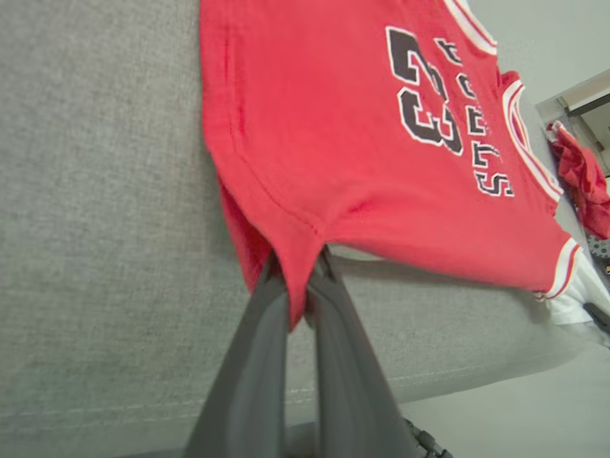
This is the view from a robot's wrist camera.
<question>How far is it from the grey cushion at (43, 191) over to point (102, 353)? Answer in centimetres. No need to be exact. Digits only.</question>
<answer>6</answer>
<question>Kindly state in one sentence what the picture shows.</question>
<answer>The picture shows a gripper pinching the edge of a red sports jersey that lies on a grey fabric surface.</answer>
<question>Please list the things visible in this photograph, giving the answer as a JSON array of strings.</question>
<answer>["red sports jersey", "grey fabric surface", "dark gripper fingers", "crumpled red cloth", "white fabric", "pale floor"]</answer>
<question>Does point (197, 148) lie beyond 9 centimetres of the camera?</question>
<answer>yes</answer>
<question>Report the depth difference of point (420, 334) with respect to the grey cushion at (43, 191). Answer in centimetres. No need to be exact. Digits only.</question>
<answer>11</answer>
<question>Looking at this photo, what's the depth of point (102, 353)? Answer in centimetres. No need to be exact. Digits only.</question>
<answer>10</answer>
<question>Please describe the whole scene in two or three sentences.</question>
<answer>A red jersey with black lettering outlined in white is spread over a grey upholstered surface, and its lower edge is bunched between two dark, blurred gripper fingers. At the right side there are a piece of white fabric and a crumpled red cloth. A pale, smooth floor is visible beyond the grey surface.</answer>
